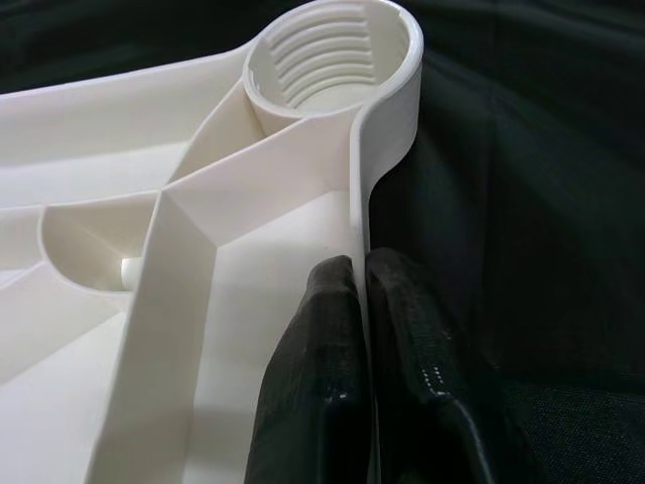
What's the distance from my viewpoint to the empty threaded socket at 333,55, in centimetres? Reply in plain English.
The image puts the empty threaded socket at 333,55 at a depth of 16.5 cm.

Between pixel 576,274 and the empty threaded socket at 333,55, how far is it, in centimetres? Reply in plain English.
From the empty threaded socket at 333,55 to pixel 576,274 it is 12.0 cm.

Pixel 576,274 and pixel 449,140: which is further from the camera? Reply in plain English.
Comparing how far pixel 576,274 and pixel 449,140 are from the camera, the farther is pixel 449,140.

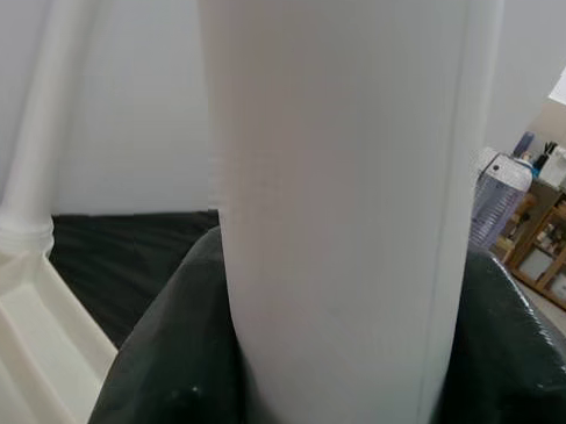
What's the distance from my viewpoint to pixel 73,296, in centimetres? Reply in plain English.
The image puts pixel 73,296 at a depth of 43.9 cm.

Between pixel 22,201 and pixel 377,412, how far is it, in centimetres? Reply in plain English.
From pixel 377,412 to pixel 22,201 it is 49.4 cm.

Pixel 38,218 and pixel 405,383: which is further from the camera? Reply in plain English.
Comparing how far pixel 38,218 and pixel 405,383 are from the camera, the farther is pixel 38,218.

